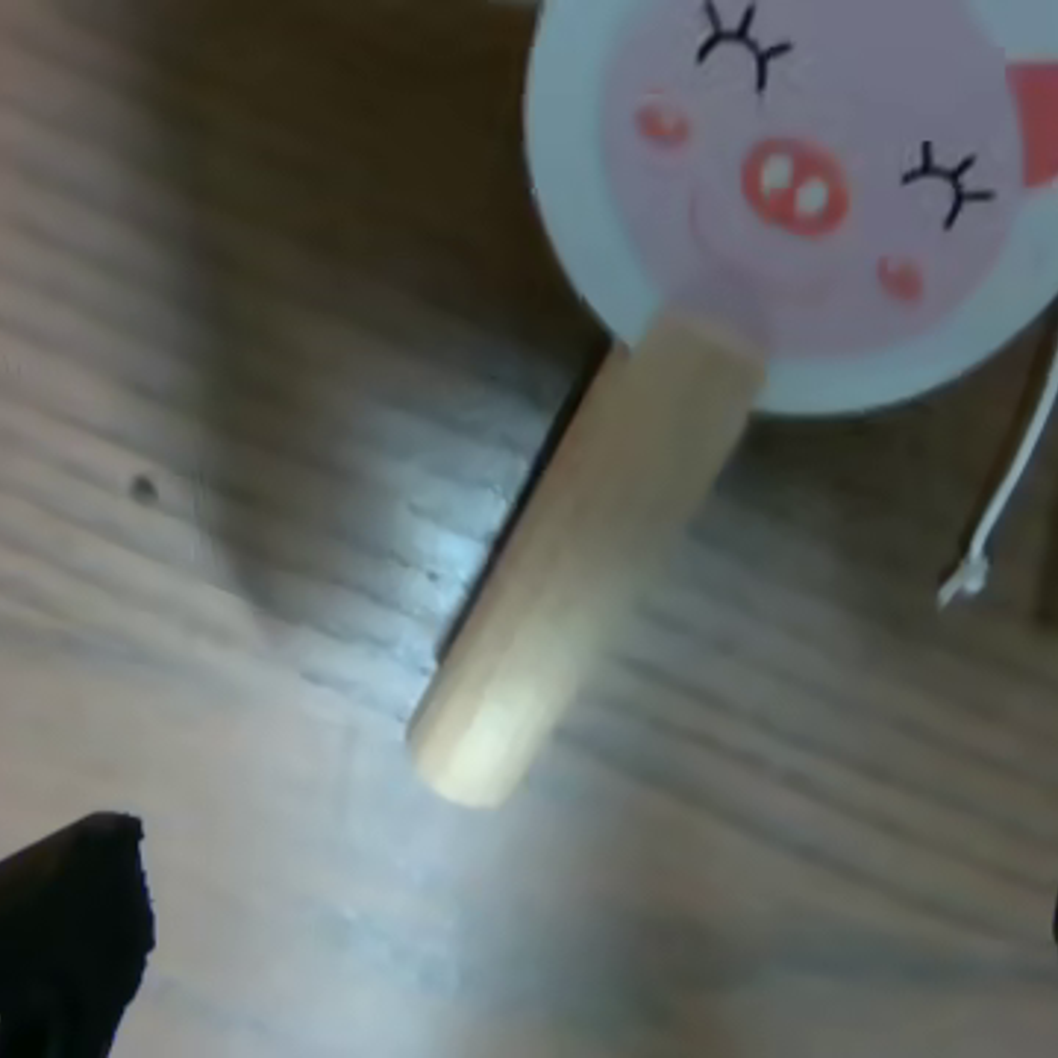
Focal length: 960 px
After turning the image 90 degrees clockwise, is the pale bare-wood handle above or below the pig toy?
above
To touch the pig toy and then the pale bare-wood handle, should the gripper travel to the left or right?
left
